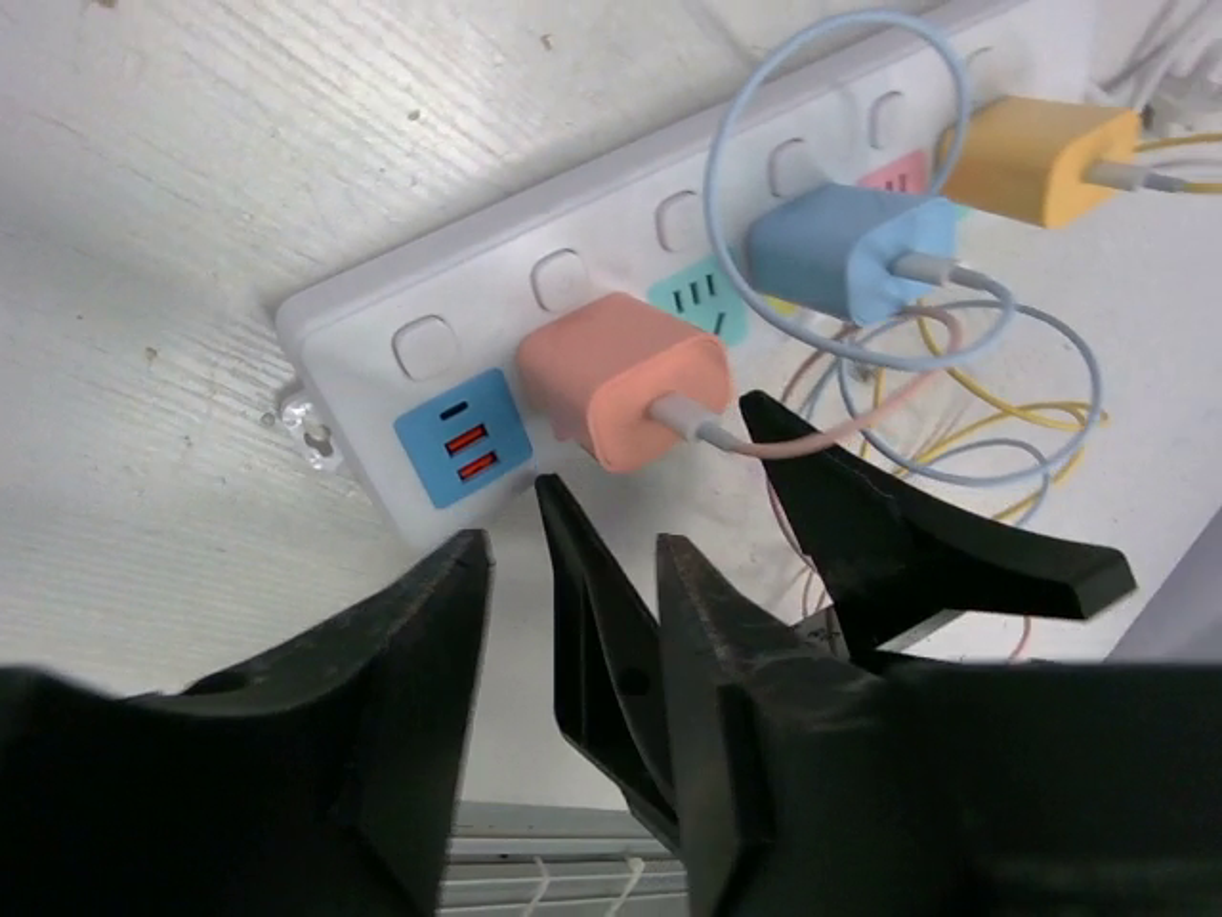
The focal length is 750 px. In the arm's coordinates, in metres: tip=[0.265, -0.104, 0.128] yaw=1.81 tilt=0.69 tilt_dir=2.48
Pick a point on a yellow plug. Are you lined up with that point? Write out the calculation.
Yellow plug: at (1033, 148)
Where the gripper would land, going straight down: (428, 418)
Offset right in the picture ≈ 0.190 m
Offset up in the picture ≈ 0.064 m
Picture right, in the arm's axes = (cos(yaw), sin(yaw)) = (cos(1.81), sin(1.81)) = (-0.237, 0.972)
Picture up, in the arm's axes = (-sin(yaw), cos(yaw)) = (-0.972, -0.237)
Move = offset right * picture right + offset up * picture up = 0.190 * (-0.237, 0.972) + 0.064 * (-0.972, -0.237) = (-0.107, 0.170) m
Target = tip + move = (0.265, -0.104) + (-0.107, 0.170) = (0.158, 0.066) m
Length of the move = sqrt((-0.107)^2 + 0.170^2) = 0.201 m
Lined up (within 0.02 m)? 0.201 >= 0.02, so no
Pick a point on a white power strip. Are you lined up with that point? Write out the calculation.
White power strip: at (401, 344)
Where the gripper would land, going straight down: (428, 418)
Offset right in the picture ≈ -0.005 m
Offset up in the picture ≈ 0.022 m
Picture right, in the arm's axes = (cos(yaw), sin(yaw)) = (cos(1.81), sin(1.81)) = (-0.237, 0.972)
Picture up, in the arm's axes = (-sin(yaw), cos(yaw)) = (-0.972, -0.237)
Move = offset right * picture right + offset up * picture up = -0.005 * (-0.237, 0.972) + 0.022 * (-0.972, -0.237) = (-0.020, -0.010) m
Target = tip + move = (0.265, -0.104) + (-0.020, -0.010) = (0.245, -0.114) m
Length of the move = sqrt((-0.020)^2 + (-0.010)^2) = 0.022 m
Lined up (within 0.02 m)? 0.022 >= 0.02, so no
